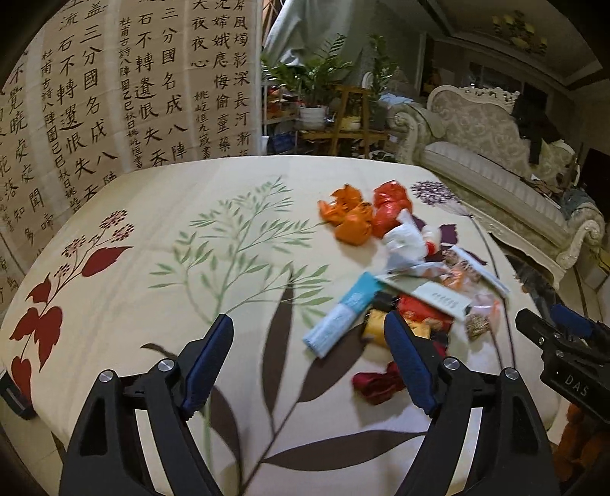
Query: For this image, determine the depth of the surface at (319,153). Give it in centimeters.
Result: Around 132.2 cm
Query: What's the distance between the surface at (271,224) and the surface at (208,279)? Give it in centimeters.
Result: Around 10.4 cm
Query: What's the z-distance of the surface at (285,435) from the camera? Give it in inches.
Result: Around 4.5 in
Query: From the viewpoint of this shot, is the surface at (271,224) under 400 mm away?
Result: Yes
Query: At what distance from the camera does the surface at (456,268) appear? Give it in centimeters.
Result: Around 21.5 cm
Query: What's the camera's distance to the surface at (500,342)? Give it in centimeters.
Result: Around 15.7 cm
